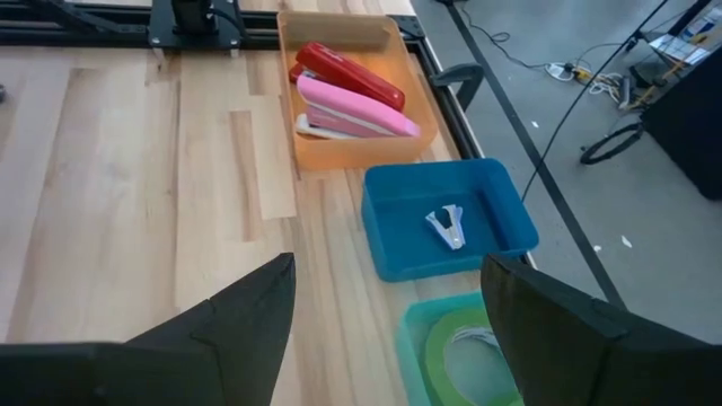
If the pink stapler @ (346, 113) were knocked directly away from the green tape roll @ (463, 320), would it slide toward the right or left edge of the picture?
left

Should someone who says the green tape roll @ (463, 320) appears left of the gripper in the wrist camera view be corrected?
yes

If a scanner read this picture from top to bottom, which of the green tape roll @ (463, 320) or the pink stapler @ (346, 113) would get scanned first?
the pink stapler

Pulling a blind down over this picture from the top, which disappears first: the green tape roll @ (463, 320) or the pink stapler @ (346, 113)?
the pink stapler

